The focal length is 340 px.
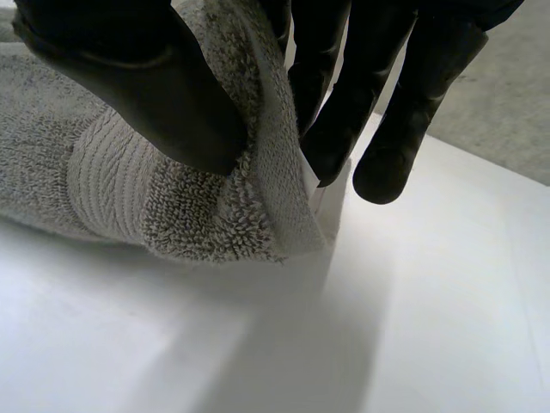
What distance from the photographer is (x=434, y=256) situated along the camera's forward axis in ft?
1.027

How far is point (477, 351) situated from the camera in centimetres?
24.2

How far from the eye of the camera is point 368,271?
0.274m

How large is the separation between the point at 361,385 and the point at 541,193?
512 mm

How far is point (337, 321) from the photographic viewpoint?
0.228m

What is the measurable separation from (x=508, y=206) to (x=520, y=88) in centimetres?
22.7

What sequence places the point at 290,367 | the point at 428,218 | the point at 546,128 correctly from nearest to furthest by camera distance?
the point at 290,367 → the point at 428,218 → the point at 546,128

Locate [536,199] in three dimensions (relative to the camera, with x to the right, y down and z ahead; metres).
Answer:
(0.395, -0.007, 0.500)

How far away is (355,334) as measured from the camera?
0.733 ft

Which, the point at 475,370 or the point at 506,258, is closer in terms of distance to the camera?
the point at 475,370

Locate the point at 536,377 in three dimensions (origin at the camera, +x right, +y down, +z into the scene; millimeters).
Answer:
(188, 123, 239)

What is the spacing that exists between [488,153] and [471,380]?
1.641 feet

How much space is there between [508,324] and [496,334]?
0.021 meters

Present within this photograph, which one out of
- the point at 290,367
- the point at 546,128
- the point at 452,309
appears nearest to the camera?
the point at 290,367

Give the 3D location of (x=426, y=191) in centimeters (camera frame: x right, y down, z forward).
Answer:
(19.0, -1.5, 41.5)

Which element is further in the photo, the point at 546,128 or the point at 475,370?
the point at 546,128

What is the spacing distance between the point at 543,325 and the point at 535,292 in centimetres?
4.1

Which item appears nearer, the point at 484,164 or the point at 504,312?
the point at 504,312

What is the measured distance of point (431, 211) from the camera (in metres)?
0.378

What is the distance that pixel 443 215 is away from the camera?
1.239ft

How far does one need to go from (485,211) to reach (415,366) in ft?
0.924

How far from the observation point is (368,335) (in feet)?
0.738

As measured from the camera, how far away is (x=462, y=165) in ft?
1.747
